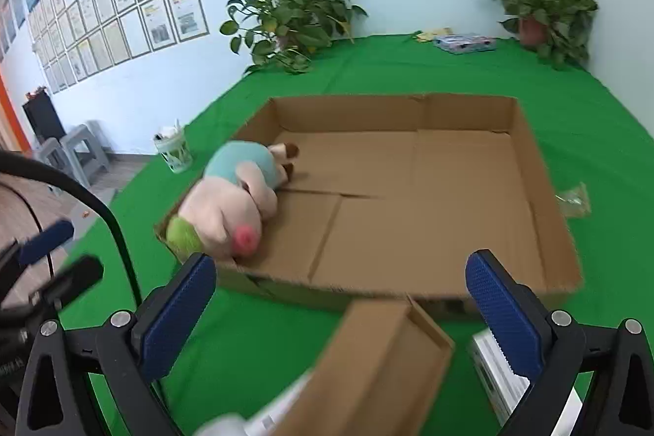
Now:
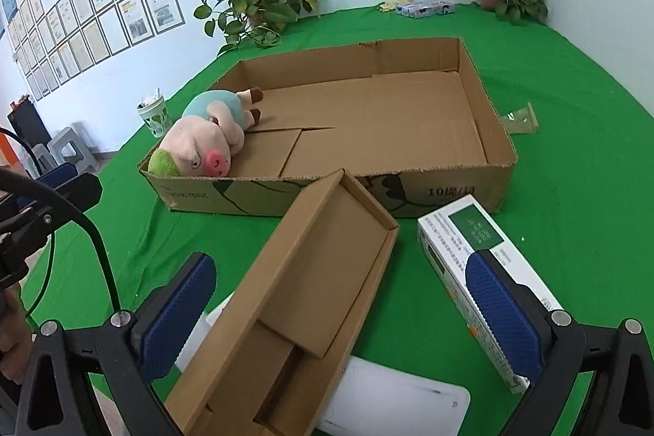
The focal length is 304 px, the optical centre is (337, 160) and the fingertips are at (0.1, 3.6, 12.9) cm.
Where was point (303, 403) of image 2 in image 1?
out of view
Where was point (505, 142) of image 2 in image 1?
[568, 251]
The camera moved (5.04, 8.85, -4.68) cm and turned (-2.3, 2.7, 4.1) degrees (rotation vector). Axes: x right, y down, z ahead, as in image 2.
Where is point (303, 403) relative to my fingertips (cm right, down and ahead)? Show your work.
In image 1: out of view, so can't triangulate
Estimated depth ~ 15.7 cm
Right of the camera ~ -2.4 cm
Down from the camera ~ 16.6 cm
From the fingertips = (right, down, depth) - fingertips = (-2.4, 16.6, 15.7) - (0.1, 3.6, 12.9) = (-2.5, 13.0, 2.8) cm
Would closing now pinch that exact spot? no
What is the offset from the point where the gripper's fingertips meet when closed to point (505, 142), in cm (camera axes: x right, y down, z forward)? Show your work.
In image 1: (568, 251)
Lens distortion: too large to triangulate
Estimated depth ~ 28.0 cm
Right of the camera ~ 17.4 cm
Down from the camera ~ -1.8 cm
From the fingertips = (right, down, depth) - fingertips = (17.4, -1.8, 28.0) - (0.1, 3.6, 12.9) = (17.3, -5.4, 15.1) cm
Would closing now pinch that exact spot? no
